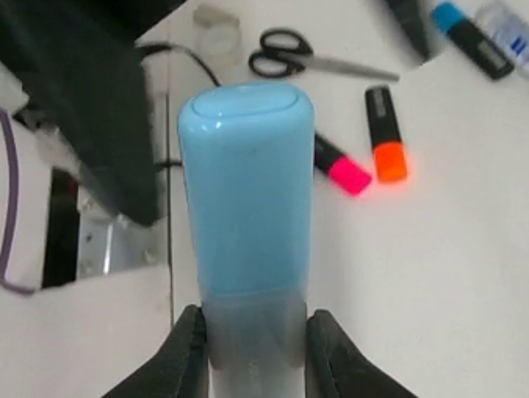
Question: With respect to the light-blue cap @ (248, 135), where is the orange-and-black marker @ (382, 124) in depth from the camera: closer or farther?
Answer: farther

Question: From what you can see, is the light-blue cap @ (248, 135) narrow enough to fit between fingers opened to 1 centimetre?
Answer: no

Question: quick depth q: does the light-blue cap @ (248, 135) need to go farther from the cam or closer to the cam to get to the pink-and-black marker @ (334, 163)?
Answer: farther

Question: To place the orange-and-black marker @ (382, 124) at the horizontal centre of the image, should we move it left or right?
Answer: left

